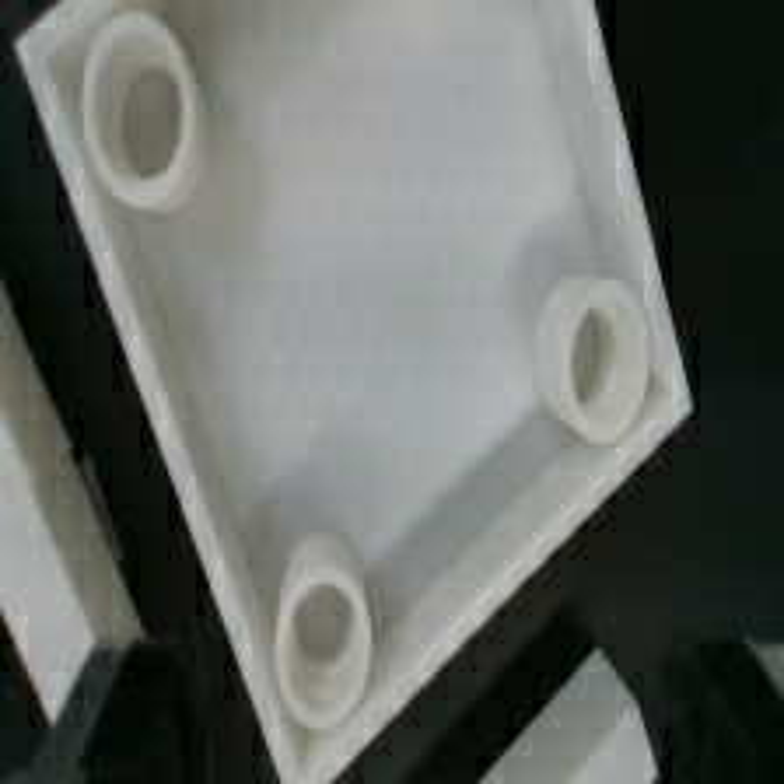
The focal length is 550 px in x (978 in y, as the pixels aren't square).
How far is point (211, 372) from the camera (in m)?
0.203
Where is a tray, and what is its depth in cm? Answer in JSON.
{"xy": [351, 351], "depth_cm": 21.1}
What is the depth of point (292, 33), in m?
0.198
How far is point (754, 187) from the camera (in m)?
0.234
